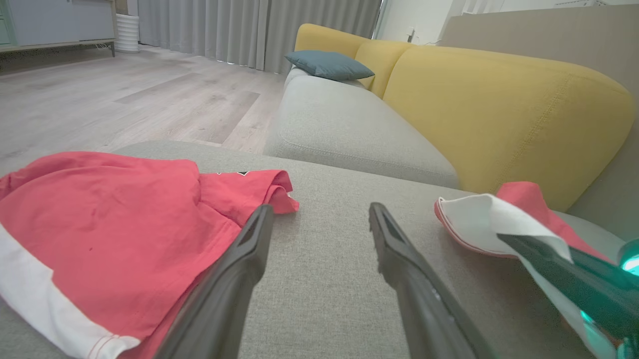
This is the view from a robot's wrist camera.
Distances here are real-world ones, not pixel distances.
### Please give distance of the spot at pixel (56, 219) from the spot at pixel (217, 119).
142.4 centimetres.

### What distance separates the spot at pixel (155, 91) from the spot at pixel (248, 70)?
175.7 centimetres.

### Tell me if the spot at pixel (56, 219) is nearer to the camera than 10 centimetres. Return a boolean.
False

### Say the depth of the spot at pixel (126, 166).
28.3 centimetres.

